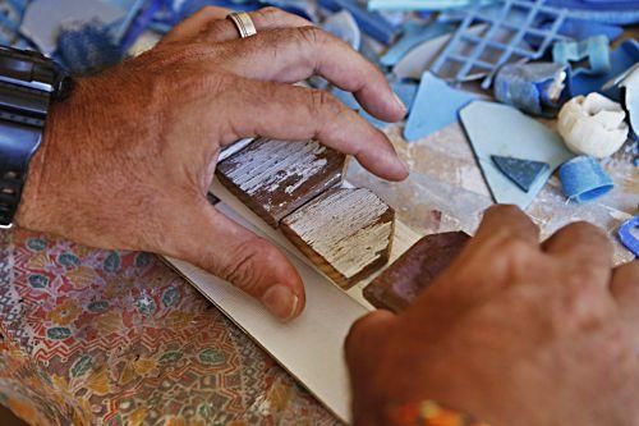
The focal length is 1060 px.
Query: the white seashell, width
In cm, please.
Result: Approximately 2.9 cm.
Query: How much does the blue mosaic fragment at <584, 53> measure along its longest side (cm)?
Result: It comes to about 2.6 cm.
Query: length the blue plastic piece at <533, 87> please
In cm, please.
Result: Roughly 3.2 cm.
